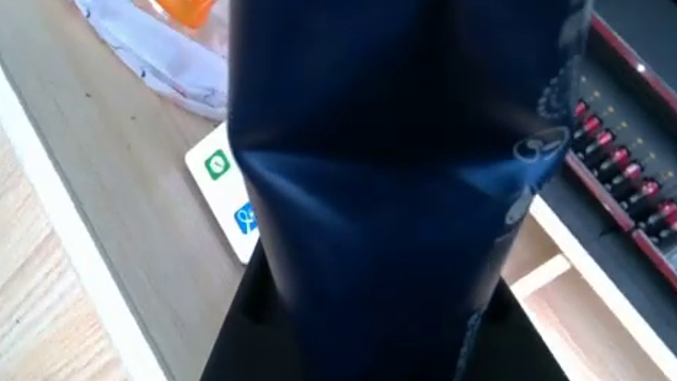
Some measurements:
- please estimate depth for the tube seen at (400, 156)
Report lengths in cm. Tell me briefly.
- The tube seen at (400, 156) lies at roughly 5.0 centimetres from the camera.
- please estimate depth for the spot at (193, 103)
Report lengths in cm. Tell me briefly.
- The spot at (193, 103) lies at roughly 40.5 centimetres from the camera.
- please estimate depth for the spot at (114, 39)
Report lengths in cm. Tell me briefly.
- The spot at (114, 39) lies at roughly 35.7 centimetres from the camera.
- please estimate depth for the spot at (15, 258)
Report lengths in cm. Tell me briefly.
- The spot at (15, 258) lies at roughly 25.5 centimetres from the camera.
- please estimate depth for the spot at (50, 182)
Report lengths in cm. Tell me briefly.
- The spot at (50, 182) lies at roughly 24.6 centimetres from the camera.
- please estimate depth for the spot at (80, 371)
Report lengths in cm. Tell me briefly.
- The spot at (80, 371) lies at roughly 23.4 centimetres from the camera.
